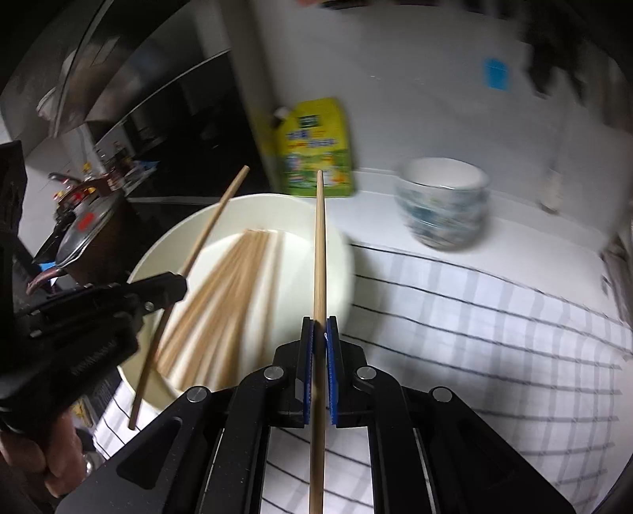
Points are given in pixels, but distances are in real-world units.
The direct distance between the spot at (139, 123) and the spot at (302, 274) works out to 57.1 centimeters.
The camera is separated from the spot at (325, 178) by 39.7 centimeters.
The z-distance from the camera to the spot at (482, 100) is 21.4 centimeters.
